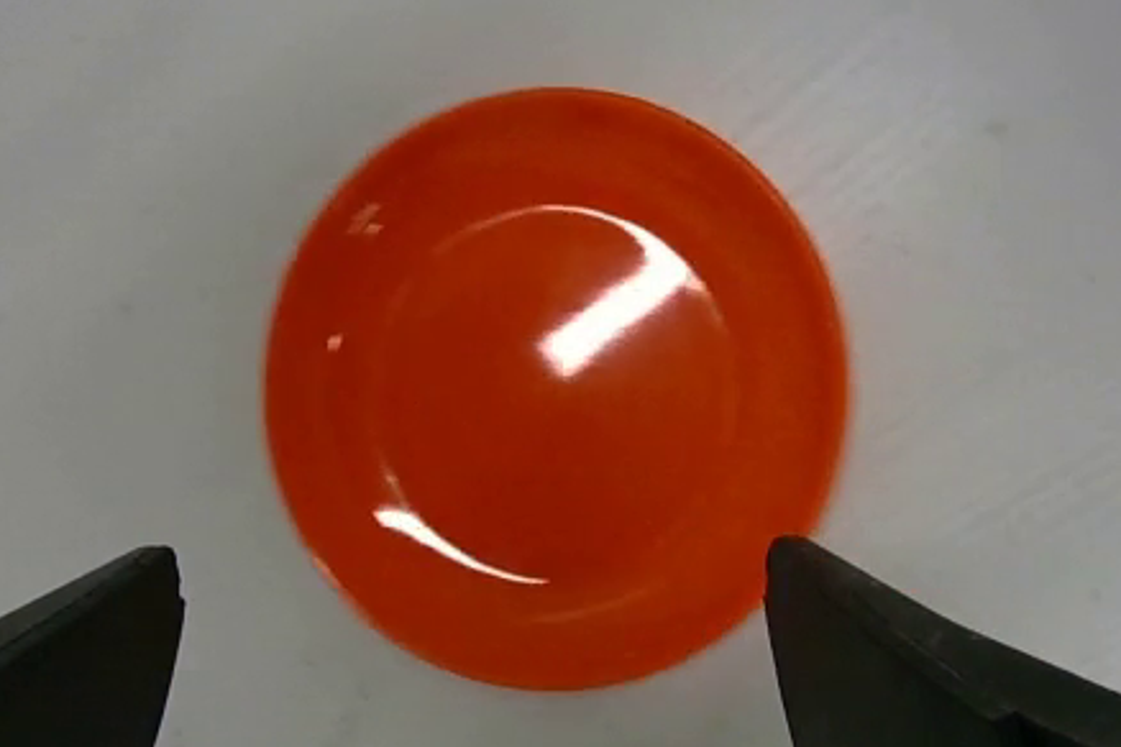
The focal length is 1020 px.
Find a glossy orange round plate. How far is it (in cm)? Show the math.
Pixel: (556, 385)
Edges: (377, 624), (729, 150)
Size in pixels = sqrt((729 - 377)^2 + (624 - 150)^2) = 590 px
Actual size: about 15.1 cm
Distance from the camera = focal length * actual size / size in pixels = 1020 * 15.1 / 590 = 26.1 cm
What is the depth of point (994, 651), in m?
0.097
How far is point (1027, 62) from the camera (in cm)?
23.8
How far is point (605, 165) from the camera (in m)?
0.258
